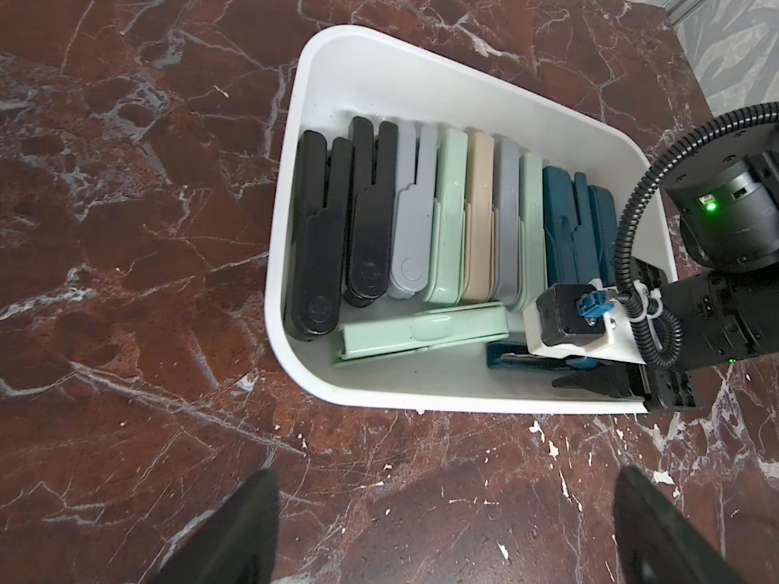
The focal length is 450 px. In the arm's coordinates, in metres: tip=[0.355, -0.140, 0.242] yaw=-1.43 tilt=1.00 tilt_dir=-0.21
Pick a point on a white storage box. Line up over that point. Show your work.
White storage box: at (365, 74)
Where the gripper would land: (272, 473)
Error right in the picture ~ 0.022 m
Error up in the picture ~ 0.270 m
Picture right, in the arm's axes = (cos(yaw), sin(yaw)) = (cos(-1.43), sin(-1.43)) = (0.140, -0.990)
Picture up, in the arm's axes = (-sin(yaw), cos(yaw)) = (0.990, 0.140)
Move = error right * picture right + error up * picture up = 0.022 * (0.140, -0.990) + 0.270 * (0.990, 0.140) = (0.270, 0.016) m
Goal = tip + move = (0.355, -0.140) + (0.270, 0.016) = (0.625, -0.124) m
Length of the move = sqrt(0.270**2 + 0.016**2) = 0.270 m
Lined up before moving (within 0.02 m)? 0.270 >= 0.02, so no
